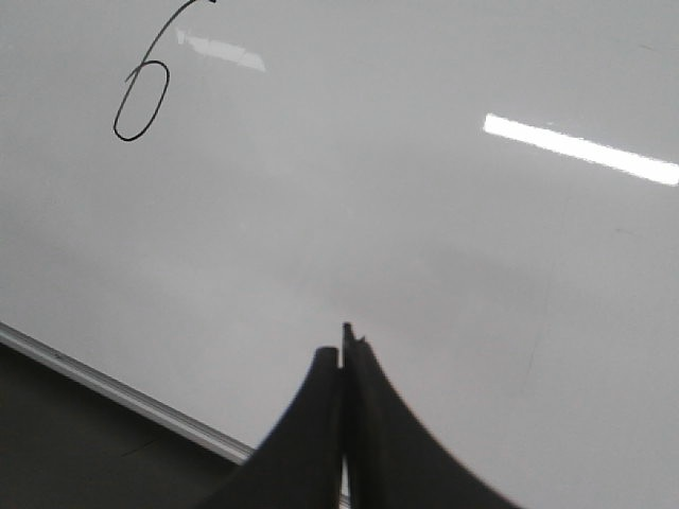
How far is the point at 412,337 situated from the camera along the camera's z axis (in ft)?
1.170

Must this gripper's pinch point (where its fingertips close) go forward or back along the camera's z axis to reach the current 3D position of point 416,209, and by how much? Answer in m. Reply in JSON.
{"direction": "forward", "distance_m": 0.225}

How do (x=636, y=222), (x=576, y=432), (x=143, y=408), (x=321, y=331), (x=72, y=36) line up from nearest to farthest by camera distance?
1. (x=636, y=222)
2. (x=576, y=432)
3. (x=321, y=331)
4. (x=72, y=36)
5. (x=143, y=408)

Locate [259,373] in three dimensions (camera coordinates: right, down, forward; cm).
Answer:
(-5.9, 10.1, 40.2)

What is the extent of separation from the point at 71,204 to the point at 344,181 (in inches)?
9.37

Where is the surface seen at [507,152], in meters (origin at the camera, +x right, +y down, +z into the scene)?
(0.104, -0.055, 0.319)

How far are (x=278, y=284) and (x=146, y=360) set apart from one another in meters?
0.141

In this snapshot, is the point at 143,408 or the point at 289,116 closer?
the point at 289,116

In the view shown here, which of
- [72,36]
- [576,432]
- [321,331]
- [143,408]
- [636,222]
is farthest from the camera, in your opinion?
[143,408]

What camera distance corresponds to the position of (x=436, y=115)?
0.329 metres

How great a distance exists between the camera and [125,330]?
0.437m

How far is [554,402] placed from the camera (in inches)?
13.09

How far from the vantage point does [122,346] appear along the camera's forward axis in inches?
17.36

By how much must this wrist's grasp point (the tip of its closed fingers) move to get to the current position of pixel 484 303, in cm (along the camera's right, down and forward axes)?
(9.2, 0.8, 22.0)

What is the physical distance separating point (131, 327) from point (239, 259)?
0.395 feet

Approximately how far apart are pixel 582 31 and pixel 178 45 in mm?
268

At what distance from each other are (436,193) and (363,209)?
0.165ft

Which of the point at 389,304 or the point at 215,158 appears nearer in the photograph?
the point at 389,304

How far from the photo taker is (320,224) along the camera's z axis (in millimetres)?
366

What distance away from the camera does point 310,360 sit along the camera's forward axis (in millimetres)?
385

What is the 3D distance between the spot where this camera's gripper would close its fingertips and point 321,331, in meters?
0.264

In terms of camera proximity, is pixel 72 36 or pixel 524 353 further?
pixel 72 36

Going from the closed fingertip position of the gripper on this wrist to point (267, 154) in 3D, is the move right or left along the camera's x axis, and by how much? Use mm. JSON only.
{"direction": "left", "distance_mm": 51}

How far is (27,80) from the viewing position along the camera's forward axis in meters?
0.431

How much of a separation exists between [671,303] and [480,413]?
5.23 inches

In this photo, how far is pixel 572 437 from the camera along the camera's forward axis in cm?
33.2

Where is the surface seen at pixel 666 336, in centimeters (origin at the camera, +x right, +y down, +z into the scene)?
(19.2, 5.5, 30.5)
